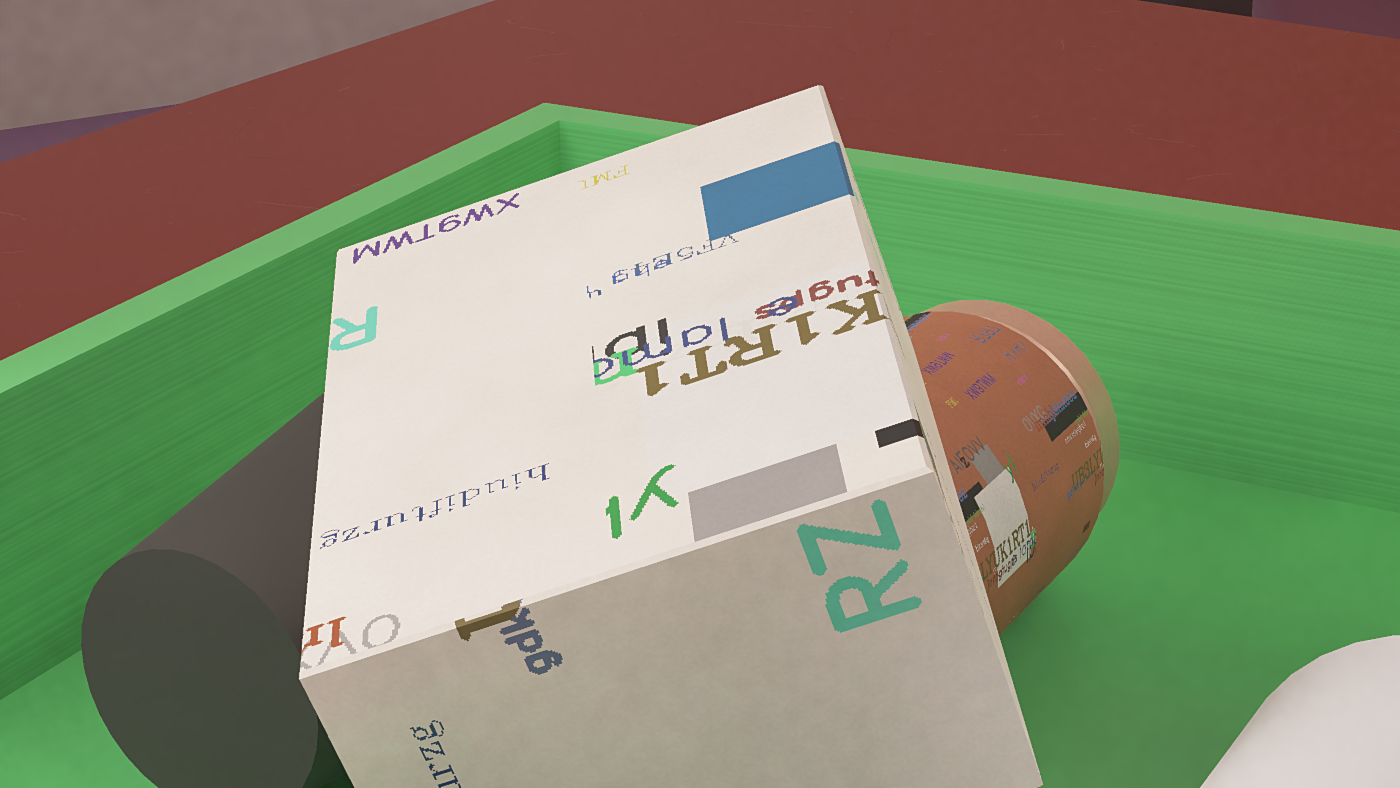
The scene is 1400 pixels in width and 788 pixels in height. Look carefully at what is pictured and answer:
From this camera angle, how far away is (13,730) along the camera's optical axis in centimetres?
62.2

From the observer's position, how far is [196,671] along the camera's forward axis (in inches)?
21.66

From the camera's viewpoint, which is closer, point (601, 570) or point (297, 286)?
point (601, 570)

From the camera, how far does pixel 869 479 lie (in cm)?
41.1

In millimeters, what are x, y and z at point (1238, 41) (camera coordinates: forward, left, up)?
(1172, -228, 149)

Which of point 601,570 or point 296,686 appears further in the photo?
point 296,686

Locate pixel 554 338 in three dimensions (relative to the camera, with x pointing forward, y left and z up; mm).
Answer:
(482, 25, 10)

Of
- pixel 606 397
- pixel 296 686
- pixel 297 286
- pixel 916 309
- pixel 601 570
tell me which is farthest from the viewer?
pixel 916 309

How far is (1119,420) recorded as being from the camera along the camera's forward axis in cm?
75.4

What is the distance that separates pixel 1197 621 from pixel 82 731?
0.863 ft

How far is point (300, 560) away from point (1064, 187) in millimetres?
283

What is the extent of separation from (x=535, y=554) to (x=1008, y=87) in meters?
0.717

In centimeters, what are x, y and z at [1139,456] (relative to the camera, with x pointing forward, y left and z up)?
(75.5, -12.0, -1.7)

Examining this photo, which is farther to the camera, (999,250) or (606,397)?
(999,250)

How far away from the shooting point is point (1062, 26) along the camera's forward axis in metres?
1.198

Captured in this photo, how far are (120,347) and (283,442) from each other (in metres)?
0.088

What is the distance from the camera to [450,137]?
1.052m

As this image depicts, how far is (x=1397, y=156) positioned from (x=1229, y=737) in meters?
0.460

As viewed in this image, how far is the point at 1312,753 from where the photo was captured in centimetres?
41.8

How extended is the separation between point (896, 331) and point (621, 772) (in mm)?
91

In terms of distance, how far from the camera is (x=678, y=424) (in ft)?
1.454

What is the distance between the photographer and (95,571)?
65.7cm

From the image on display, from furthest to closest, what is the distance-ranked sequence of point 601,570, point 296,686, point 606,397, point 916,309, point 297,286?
point 916,309 → point 297,286 → point 296,686 → point 606,397 → point 601,570
